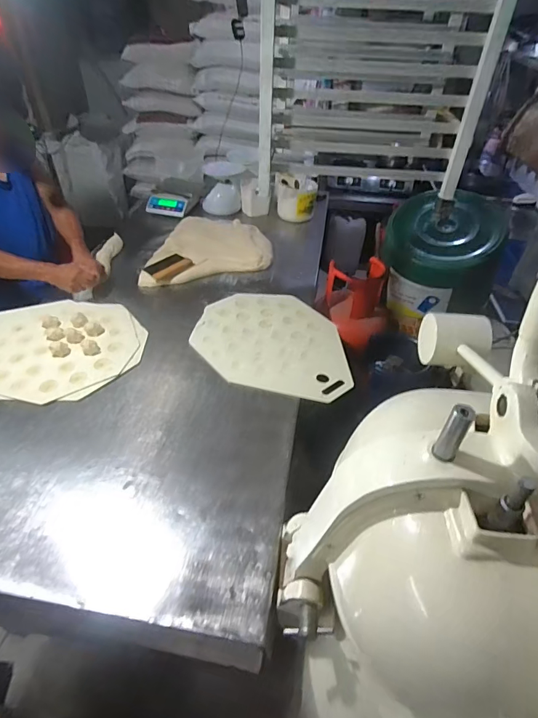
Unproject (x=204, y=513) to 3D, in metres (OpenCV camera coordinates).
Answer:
(-0.126, 0.299, 0.793)

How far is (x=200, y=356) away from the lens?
111.5 centimetres

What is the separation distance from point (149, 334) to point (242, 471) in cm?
53.5

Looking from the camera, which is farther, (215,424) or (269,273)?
(269,273)

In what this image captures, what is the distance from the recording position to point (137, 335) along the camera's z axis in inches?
46.40

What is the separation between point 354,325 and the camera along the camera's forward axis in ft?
4.78

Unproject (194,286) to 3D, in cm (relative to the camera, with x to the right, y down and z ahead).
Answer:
(-25.3, -24.9, 139.5)

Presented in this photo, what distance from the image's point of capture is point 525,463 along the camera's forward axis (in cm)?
45.9

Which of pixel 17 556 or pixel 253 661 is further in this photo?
pixel 253 661

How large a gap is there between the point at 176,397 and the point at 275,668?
87.3 centimetres

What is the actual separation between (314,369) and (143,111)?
2047 millimetres

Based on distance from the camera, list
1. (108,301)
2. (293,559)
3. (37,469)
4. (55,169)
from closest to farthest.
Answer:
(293,559)
(37,469)
(108,301)
(55,169)

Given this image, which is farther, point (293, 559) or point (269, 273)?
point (269, 273)

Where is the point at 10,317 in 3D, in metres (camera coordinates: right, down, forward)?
(-0.761, -0.122, 1.201)

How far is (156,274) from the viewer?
1.40 m

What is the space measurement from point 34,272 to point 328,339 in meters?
0.88

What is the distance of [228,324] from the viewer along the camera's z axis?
123.6 centimetres

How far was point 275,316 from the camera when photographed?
1271mm

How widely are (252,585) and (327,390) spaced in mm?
502

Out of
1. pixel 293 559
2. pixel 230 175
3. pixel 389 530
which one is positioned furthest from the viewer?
pixel 230 175

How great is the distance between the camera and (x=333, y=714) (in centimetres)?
67.9

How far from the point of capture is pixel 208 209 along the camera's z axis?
1.86m

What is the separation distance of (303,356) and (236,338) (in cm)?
20.2
